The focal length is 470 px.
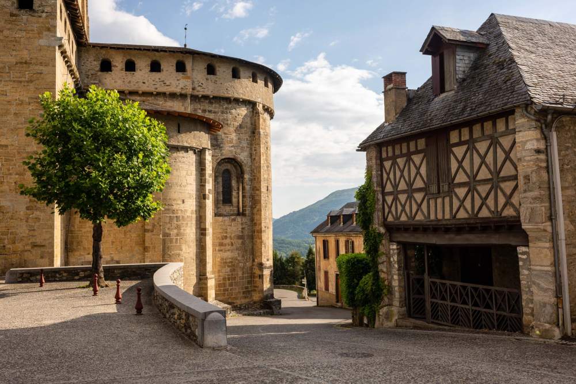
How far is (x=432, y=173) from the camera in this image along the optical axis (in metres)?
14.0

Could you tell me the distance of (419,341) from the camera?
11.3 meters

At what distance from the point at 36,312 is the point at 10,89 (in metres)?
10.5

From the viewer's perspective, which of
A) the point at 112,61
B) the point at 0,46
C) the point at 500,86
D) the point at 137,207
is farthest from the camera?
the point at 112,61

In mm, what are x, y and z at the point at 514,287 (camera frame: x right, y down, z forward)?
(7499, 3164, 15438)

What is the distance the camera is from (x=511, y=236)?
460 inches

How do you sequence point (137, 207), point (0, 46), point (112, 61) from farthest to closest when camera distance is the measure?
point (112, 61) → point (0, 46) → point (137, 207)

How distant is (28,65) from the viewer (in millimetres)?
17766

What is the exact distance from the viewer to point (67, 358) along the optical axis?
7285 millimetres

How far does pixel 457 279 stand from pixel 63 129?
14.2 meters

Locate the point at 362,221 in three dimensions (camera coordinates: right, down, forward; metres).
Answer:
(2.69, 1.09, 16.94)

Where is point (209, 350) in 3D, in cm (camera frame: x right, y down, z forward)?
(-132, 265, 780)

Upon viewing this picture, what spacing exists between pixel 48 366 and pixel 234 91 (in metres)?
21.4

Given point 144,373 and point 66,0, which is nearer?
point 144,373

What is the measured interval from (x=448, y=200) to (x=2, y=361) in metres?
11.2

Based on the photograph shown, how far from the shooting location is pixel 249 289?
27.0 m

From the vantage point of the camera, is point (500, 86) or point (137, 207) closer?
point (500, 86)

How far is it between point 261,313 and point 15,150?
15145 mm

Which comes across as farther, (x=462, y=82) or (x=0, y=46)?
(x=0, y=46)

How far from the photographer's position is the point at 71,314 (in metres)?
10.9

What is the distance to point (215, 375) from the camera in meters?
6.42

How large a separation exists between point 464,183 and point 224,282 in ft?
53.9

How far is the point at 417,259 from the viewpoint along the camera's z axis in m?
17.6
